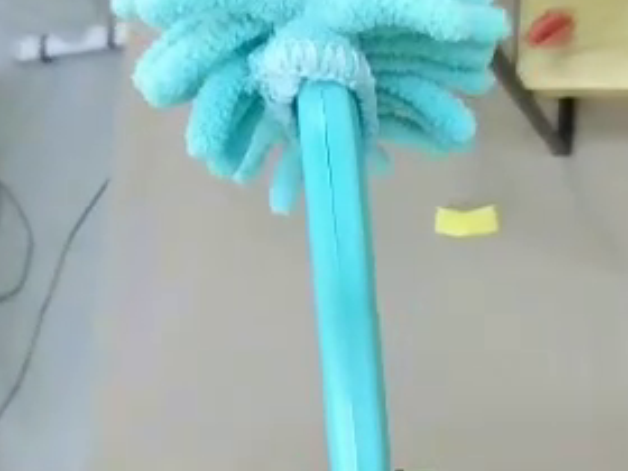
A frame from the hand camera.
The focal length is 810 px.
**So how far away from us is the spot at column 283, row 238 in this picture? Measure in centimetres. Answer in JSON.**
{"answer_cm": 63.7}

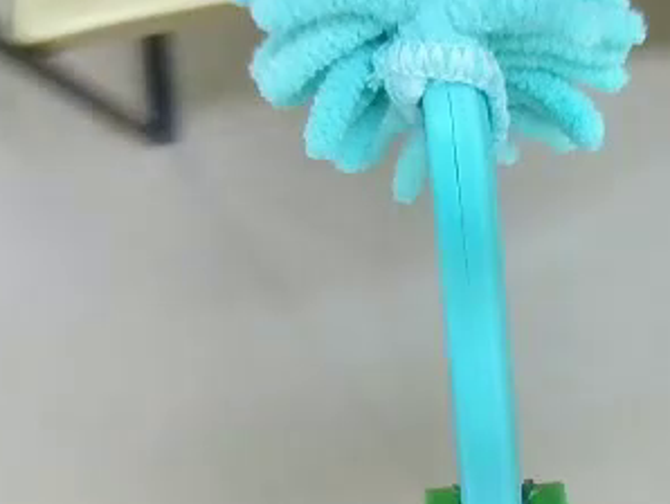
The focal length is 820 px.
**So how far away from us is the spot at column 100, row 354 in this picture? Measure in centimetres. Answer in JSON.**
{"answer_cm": 37.3}

